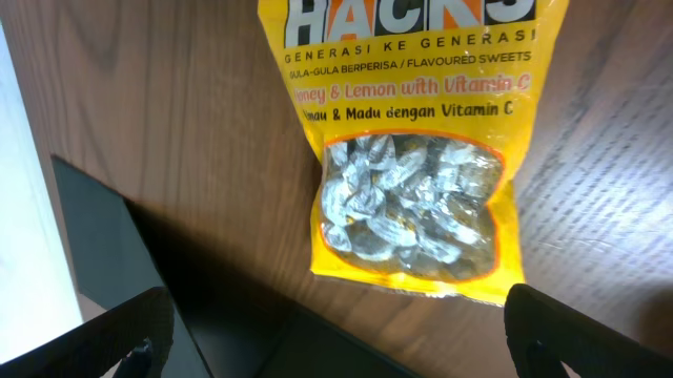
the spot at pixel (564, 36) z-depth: 11.8 centimetres
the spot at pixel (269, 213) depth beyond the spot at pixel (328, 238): 5.6 centimetres
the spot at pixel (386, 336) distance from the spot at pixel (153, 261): 16.9 centimetres
